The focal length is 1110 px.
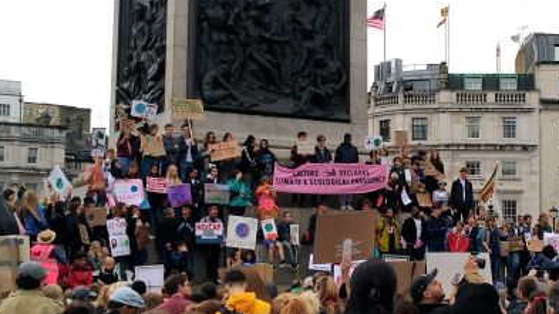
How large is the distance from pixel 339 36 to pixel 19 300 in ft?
56.9

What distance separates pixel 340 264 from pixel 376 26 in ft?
117

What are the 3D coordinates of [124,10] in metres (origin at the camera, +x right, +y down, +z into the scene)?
(-3.67, -3.48, 26.78)

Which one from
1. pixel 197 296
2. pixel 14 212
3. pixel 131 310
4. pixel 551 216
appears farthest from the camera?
pixel 551 216

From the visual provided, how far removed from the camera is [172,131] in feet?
72.3

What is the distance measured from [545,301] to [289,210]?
1425 centimetres

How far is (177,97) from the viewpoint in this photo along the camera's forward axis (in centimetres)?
2298

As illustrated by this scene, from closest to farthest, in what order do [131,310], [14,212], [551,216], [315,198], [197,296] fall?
1. [131,310]
2. [197,296]
3. [14,212]
4. [315,198]
5. [551,216]

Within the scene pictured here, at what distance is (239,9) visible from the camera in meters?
23.6

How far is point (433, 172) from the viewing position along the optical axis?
2454 centimetres

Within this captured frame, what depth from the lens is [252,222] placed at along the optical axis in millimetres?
19177

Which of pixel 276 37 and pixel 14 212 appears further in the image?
pixel 276 37

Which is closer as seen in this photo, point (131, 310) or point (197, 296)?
point (131, 310)

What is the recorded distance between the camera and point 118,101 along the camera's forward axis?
26548mm

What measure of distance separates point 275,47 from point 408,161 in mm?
3959

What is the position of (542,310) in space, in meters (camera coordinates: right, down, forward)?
(1.94, 1.13, 8.06)

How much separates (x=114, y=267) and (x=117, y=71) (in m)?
8.75

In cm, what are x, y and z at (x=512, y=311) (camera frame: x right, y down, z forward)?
(211, 141, 993)

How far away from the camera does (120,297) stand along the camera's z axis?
859 centimetres

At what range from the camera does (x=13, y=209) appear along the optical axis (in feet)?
64.7

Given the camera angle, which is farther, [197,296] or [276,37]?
[276,37]

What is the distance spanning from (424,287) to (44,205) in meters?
12.7

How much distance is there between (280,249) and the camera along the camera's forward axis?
20.2 m
